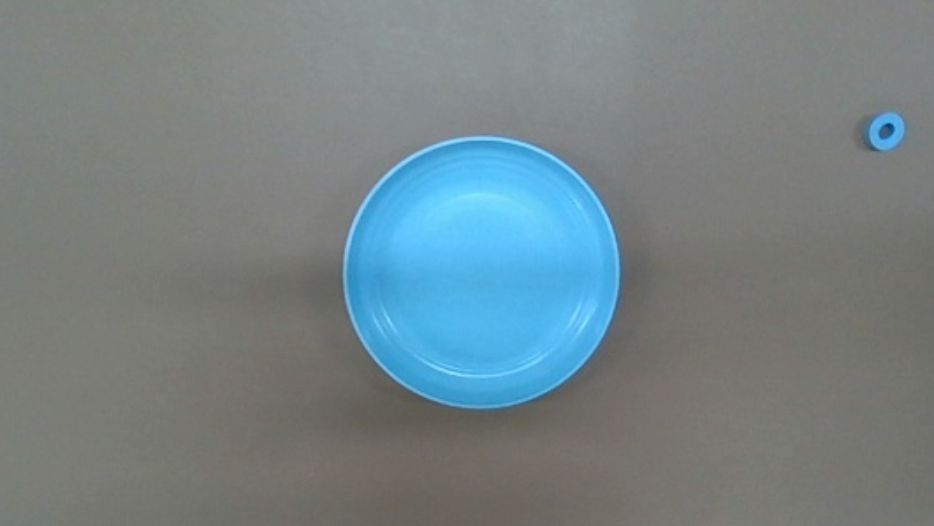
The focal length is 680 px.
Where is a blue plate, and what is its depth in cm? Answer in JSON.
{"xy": [479, 271], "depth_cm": 50.2}
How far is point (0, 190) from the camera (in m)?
0.483
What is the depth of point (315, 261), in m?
0.503
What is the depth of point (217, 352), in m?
0.525
